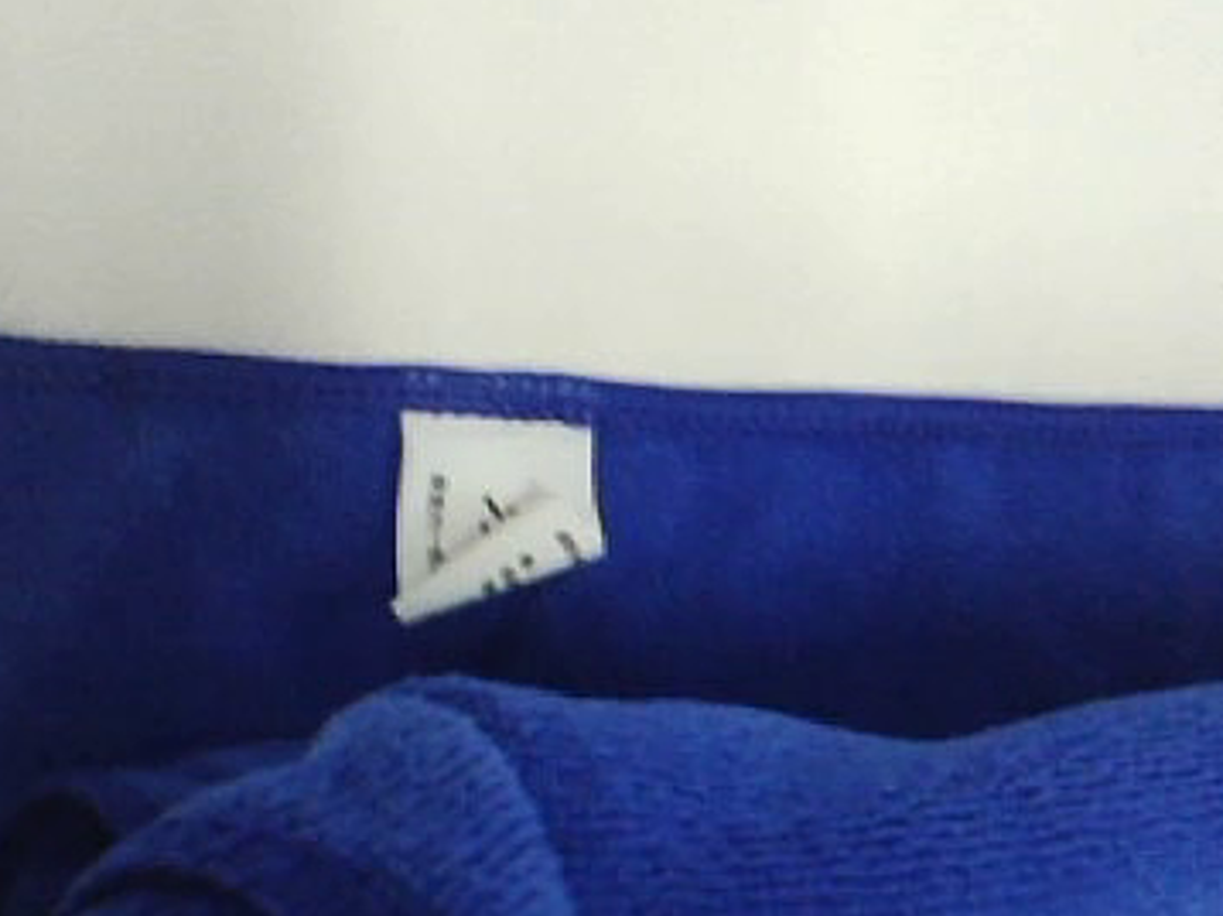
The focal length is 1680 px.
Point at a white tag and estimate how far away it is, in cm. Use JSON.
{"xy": [493, 517], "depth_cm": 20.2}
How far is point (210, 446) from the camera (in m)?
0.190
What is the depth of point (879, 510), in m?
0.222
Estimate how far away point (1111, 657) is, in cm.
23.4
